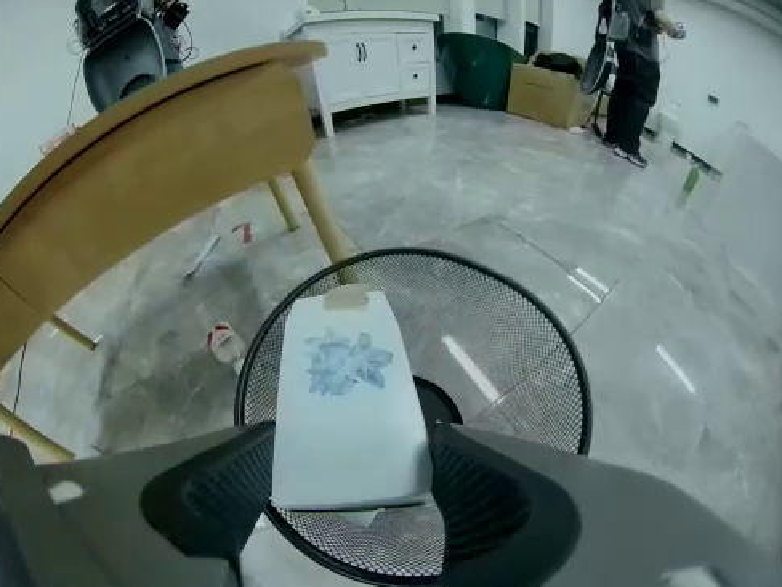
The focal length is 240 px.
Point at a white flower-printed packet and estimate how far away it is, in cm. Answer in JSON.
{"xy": [348, 388], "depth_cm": 10.2}
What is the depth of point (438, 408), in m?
0.363
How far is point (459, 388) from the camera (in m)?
0.388
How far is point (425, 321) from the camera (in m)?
0.477
